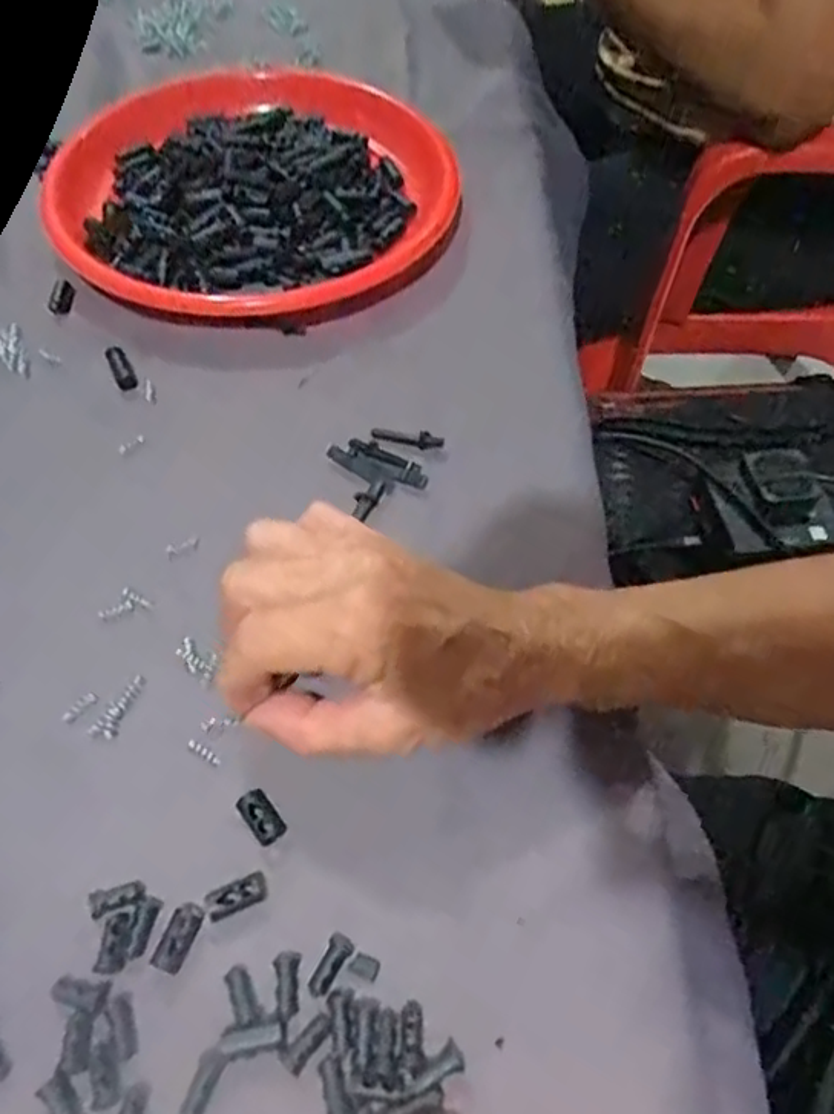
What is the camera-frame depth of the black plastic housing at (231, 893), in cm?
28.2
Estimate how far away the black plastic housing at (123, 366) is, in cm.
41.9
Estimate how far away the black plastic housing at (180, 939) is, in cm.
27.5
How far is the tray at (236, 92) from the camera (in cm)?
48.9
